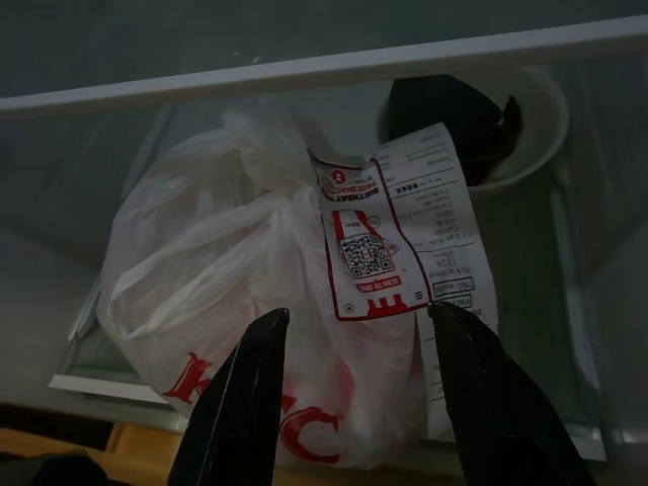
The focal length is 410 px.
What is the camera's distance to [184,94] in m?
0.169

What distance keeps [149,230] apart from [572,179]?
1.038ft

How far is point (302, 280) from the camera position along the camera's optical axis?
0.226 m

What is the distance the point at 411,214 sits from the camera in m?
0.251

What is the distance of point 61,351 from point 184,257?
0.862ft

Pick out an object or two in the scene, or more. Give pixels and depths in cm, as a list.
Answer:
- white bowl (527, 132): 34.7 cm
- QR code (367, 256): 23.2 cm

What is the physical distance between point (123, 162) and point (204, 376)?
0.326 meters

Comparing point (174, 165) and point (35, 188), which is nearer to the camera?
point (174, 165)

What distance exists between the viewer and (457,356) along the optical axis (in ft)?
0.302

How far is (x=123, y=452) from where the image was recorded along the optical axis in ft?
2.203

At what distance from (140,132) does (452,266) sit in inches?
16.27

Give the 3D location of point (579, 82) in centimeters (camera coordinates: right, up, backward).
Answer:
(19.6, 11.9, -30.6)

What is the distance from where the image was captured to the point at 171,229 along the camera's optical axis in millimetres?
236

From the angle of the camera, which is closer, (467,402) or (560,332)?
(467,402)

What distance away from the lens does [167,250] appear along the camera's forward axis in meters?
0.227

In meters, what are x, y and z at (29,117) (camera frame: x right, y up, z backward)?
(-0.144, 0.060, -0.200)

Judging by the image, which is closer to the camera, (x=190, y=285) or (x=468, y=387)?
(x=468, y=387)

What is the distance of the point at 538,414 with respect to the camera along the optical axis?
0.071 m
